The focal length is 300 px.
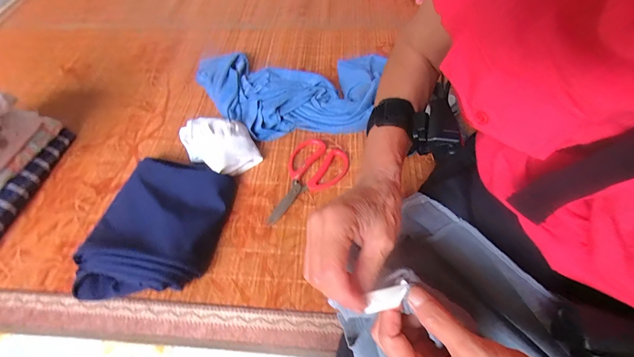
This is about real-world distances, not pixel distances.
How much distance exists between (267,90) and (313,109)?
10.9cm

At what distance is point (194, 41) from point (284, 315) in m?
0.715

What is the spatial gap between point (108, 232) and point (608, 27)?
563 mm

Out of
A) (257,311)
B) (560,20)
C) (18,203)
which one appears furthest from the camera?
(18,203)

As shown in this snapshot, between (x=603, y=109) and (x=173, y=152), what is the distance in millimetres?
601

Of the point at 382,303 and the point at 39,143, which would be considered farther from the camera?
the point at 39,143

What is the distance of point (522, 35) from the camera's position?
0.689ft

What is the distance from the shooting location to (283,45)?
0.768m

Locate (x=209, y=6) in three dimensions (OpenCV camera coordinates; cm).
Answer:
(-30.8, -49.0, 86.3)

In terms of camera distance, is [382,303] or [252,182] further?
[252,182]

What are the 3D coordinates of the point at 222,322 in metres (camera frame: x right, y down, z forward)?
(-0.128, 0.197, 0.413)

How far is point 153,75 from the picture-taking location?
2.390 feet

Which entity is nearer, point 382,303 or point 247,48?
point 382,303

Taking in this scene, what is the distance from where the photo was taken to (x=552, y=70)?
205mm

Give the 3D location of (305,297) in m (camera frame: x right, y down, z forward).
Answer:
(-0.016, 0.170, 0.434)

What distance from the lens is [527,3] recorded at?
203 millimetres

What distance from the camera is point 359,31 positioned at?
779 mm

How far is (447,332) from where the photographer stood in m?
0.199

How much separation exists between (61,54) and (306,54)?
0.660 meters

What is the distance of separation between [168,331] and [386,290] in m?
0.332

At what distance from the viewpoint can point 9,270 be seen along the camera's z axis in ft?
1.523

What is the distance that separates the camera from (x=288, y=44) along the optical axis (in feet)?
2.522

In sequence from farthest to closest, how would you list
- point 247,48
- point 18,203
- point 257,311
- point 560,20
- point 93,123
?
point 247,48, point 93,123, point 18,203, point 257,311, point 560,20
